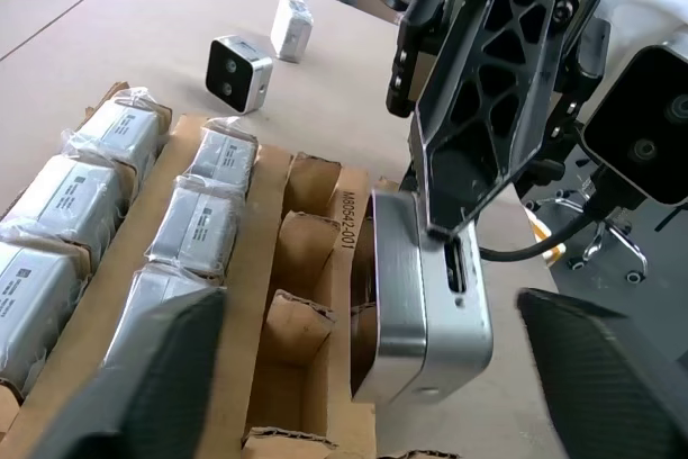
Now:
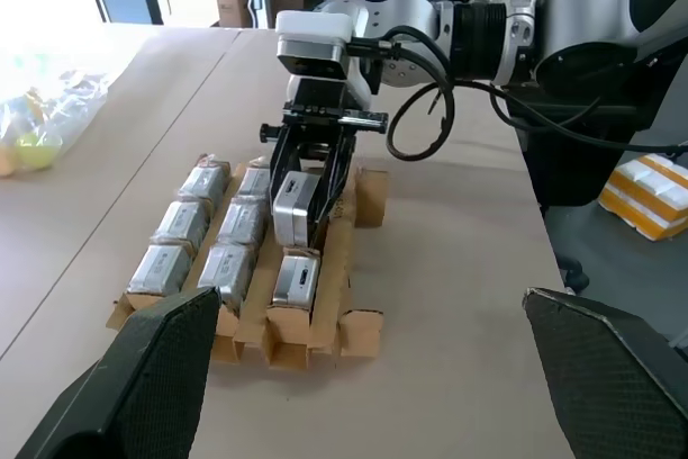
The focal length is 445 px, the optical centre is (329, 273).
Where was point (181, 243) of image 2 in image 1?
[68, 250]
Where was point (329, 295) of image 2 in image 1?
[362, 406]
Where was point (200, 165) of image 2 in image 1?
[118, 101]
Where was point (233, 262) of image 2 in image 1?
hidden
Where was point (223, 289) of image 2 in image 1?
hidden
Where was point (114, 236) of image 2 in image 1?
out of view
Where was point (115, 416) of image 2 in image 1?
on the gripper
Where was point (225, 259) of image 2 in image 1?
hidden
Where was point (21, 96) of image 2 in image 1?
out of view
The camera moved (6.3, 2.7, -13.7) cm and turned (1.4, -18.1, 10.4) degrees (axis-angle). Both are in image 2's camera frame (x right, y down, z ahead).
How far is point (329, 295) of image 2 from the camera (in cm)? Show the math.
In image 1: (362, 406)
Lens distortion: small
Without the rotation = (362, 406) rotated by (-1.4, 18.1, -10.4) degrees = (540, 408)
Parallax in x = 540 - 329 = 211 px
Pixels from centre = 540 - 329 = 211 px
Depth = (focal length * move right - pixels from centre * move ahead) / parallax = (445 * 6.3 - 211 * (-13.7)) / 211 = (2803.5 - (-2890.7)) / 211 = 5694.2 / 211 = 27.0 cm
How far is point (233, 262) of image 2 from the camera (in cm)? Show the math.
In image 1: hidden, so can't triangulate
Depth by eye: about 27.8 cm
